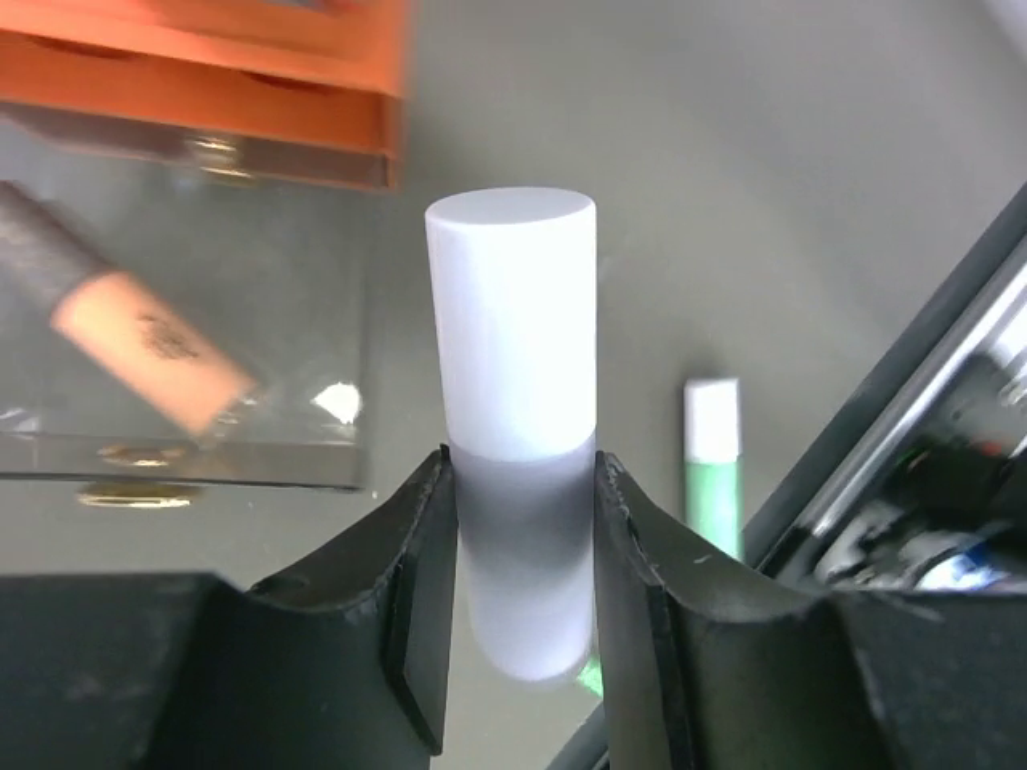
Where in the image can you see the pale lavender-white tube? (511, 305)
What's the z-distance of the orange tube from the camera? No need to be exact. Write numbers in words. Two hundred twenty-nine millimetres.
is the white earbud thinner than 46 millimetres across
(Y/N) Not in view.
